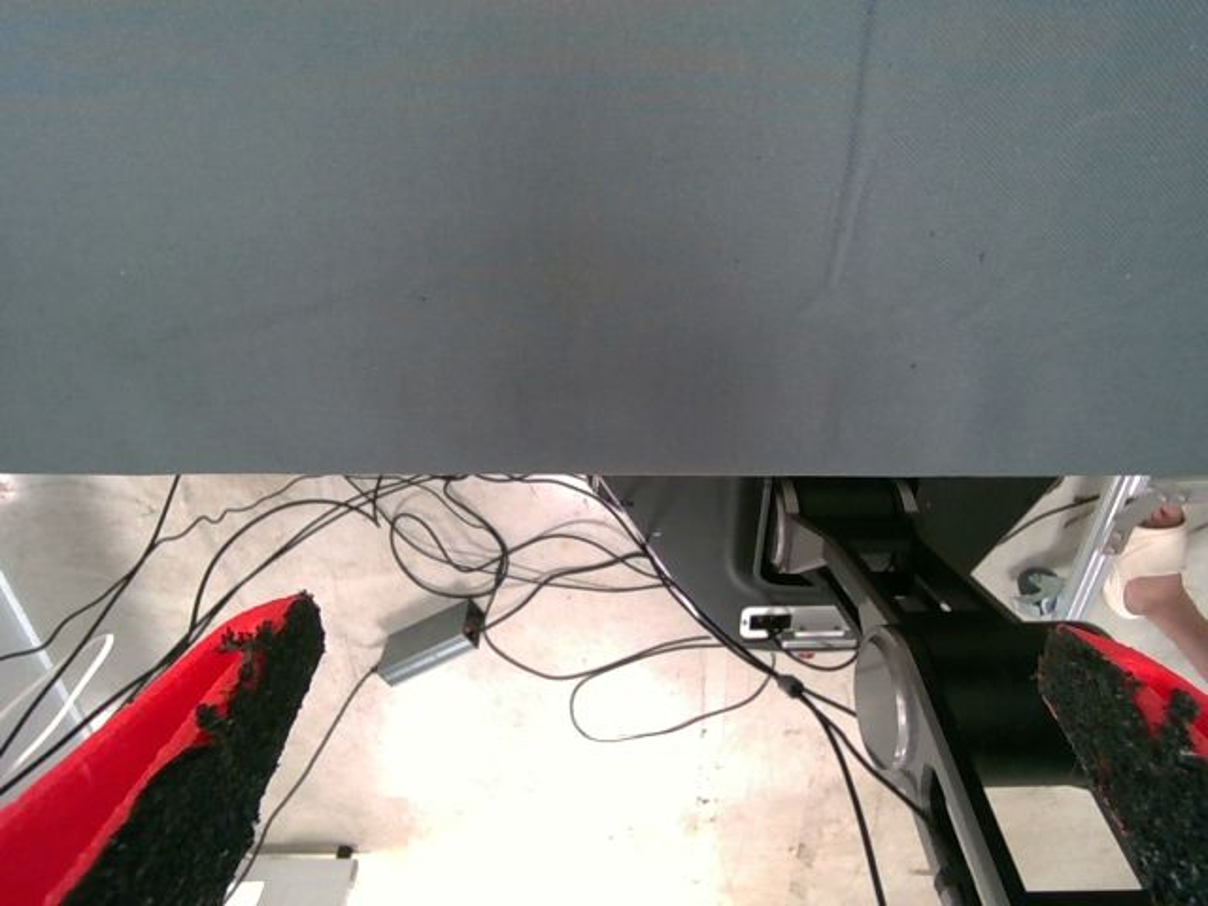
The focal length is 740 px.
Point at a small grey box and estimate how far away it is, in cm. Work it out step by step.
Location: (446, 633)
Opposite edges: (377, 666), (483, 617)
Span in pixels = sqrt((483 - 377)**2 + (666 - 617)**2) = 117 px
Physical span ~ 23.5 cm
Distance = focal length * physical span / span in pixels = 740 * 23.5 / 117 = 148.6 cm
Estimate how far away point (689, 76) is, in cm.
19.4
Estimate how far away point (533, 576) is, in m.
1.421
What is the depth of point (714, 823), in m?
1.836
